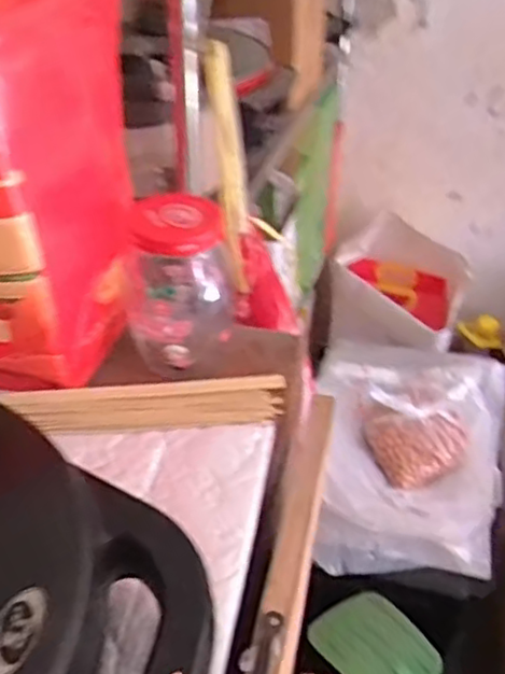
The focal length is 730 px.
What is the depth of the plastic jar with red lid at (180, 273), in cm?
67.4
